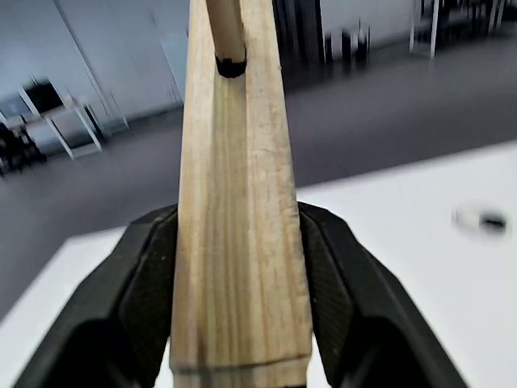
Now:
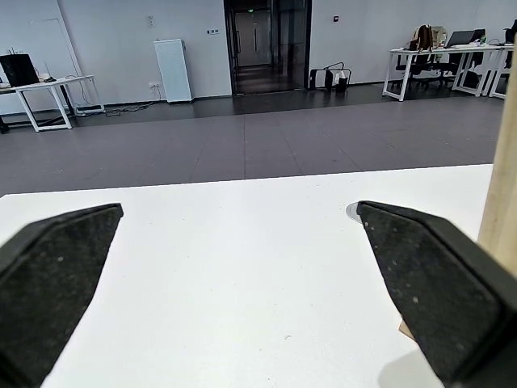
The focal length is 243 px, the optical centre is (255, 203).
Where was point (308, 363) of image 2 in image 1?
out of view
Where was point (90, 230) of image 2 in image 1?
on the gripper
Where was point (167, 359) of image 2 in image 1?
out of view
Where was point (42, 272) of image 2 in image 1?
on the gripper
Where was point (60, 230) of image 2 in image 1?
on the gripper
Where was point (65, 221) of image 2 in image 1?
on the gripper
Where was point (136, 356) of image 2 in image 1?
out of view
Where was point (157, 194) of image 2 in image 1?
hidden
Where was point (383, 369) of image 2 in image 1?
out of view
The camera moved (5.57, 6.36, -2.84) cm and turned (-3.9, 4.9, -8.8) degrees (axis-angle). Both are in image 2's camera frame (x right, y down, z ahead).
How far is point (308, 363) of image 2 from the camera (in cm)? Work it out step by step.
Match in image 1: out of view, so can't triangulate
Estimated depth: about 20.6 cm
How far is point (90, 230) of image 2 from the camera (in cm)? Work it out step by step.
Match in image 1: it moves with the camera, so can't triangulate
Estimated depth: about 8.1 cm
